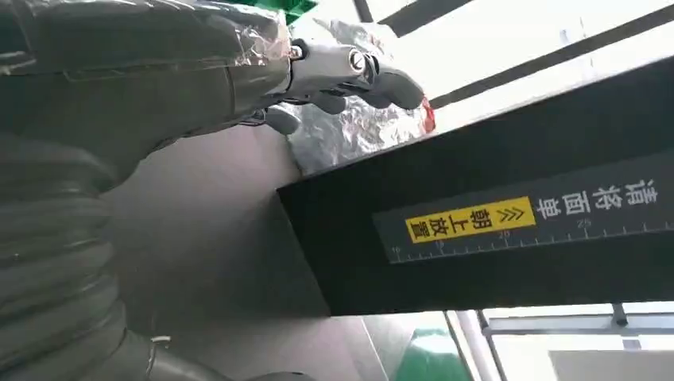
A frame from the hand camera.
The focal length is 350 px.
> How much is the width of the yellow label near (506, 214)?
roughly 19mm
